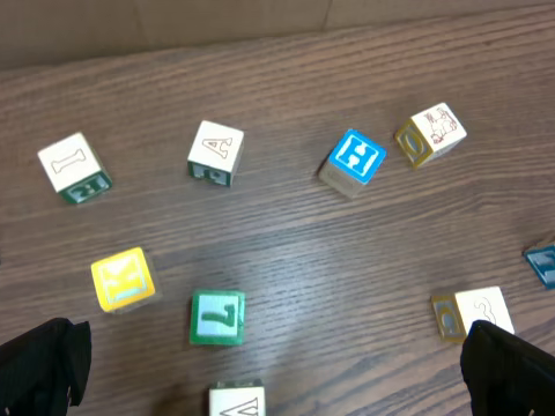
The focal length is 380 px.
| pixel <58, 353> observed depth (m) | 0.086 |
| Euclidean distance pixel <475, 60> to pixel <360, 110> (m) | 0.120 |
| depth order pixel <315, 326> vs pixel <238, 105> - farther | pixel <238, 105> |
